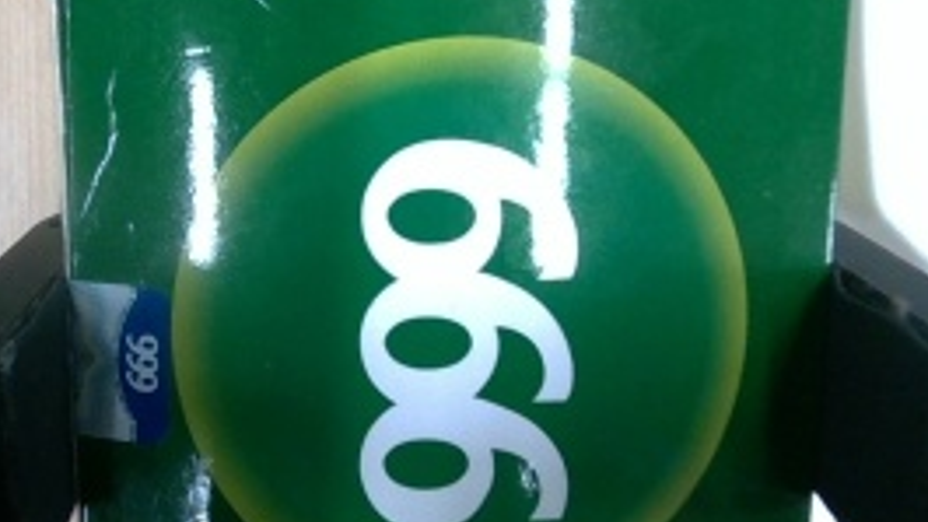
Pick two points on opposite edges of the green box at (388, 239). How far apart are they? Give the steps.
Real size ≈ 7.7 cm
Opposite edges: (68, 239), (828, 239)
Size in the image = 828 - 68 = 760 px
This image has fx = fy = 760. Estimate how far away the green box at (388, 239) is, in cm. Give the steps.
Depth = focal length × real size / size in the image = 760 × 7.7 / 760 = 7.7 cm
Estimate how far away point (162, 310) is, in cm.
7.5
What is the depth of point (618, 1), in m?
0.071
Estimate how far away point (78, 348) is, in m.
0.077
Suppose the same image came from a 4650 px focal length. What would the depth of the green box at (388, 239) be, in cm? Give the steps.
Depth = focal length × real size / size in the image = 4650 × 7.7 / 760 = 47.1 cm
